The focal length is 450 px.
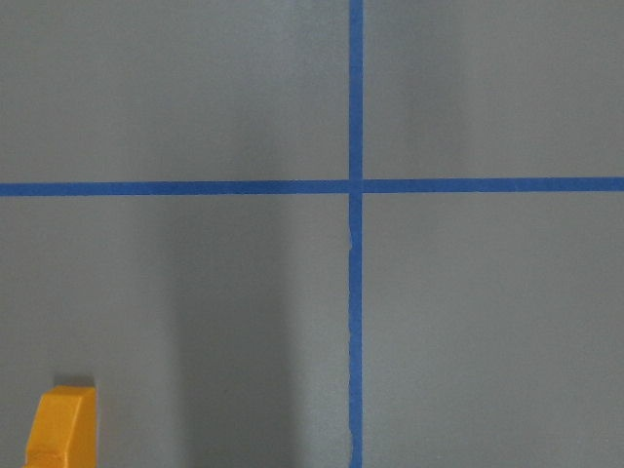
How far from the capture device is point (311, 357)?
0.338m

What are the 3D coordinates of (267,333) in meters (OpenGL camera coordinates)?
(-0.034, -0.076, -0.339)

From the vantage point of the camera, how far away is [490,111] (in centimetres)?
32.3

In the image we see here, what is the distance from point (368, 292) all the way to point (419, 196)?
80mm

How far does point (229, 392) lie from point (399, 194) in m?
0.196

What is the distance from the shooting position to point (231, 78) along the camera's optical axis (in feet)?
1.092

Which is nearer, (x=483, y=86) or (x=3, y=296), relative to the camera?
(x=483, y=86)

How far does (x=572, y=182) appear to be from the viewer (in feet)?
1.055

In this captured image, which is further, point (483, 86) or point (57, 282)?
point (57, 282)

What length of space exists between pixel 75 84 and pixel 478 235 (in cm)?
32.1

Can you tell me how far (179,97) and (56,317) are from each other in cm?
19.5

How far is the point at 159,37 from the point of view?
0.335 m

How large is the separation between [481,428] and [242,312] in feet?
0.646

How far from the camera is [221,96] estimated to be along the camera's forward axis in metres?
0.334

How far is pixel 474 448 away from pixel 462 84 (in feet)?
0.878

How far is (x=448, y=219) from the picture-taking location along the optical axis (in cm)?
32.8

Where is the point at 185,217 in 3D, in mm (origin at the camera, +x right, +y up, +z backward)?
(-96, 11, -340)

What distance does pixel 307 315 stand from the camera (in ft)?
1.106

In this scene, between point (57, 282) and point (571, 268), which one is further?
point (57, 282)

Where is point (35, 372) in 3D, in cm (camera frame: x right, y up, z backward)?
(-21.7, -11.0, -35.2)

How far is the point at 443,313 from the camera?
1.087 feet
